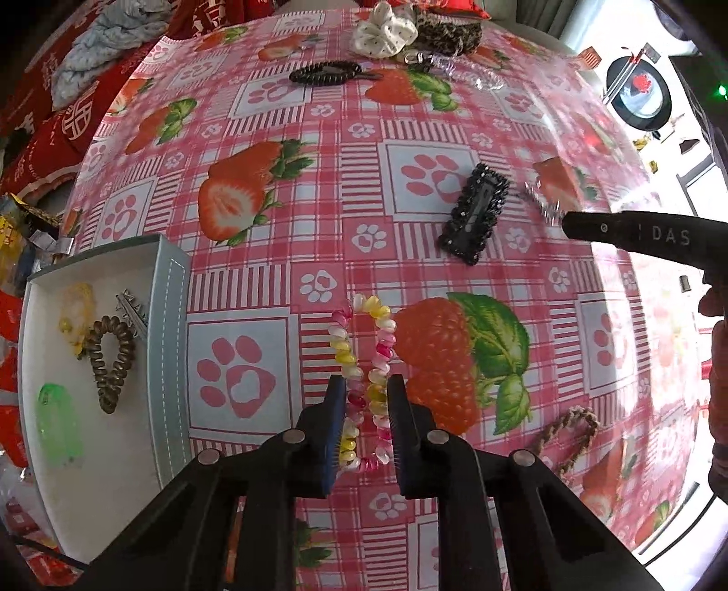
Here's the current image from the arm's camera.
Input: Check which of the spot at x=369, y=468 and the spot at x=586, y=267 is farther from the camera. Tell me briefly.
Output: Looks like the spot at x=586, y=267.
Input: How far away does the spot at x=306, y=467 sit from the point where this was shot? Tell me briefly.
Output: Somewhere near 6.5cm.
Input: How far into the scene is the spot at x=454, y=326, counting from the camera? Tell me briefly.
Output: Around 14.7cm.
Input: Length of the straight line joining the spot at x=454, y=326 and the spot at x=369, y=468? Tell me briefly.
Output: Around 8.7cm.
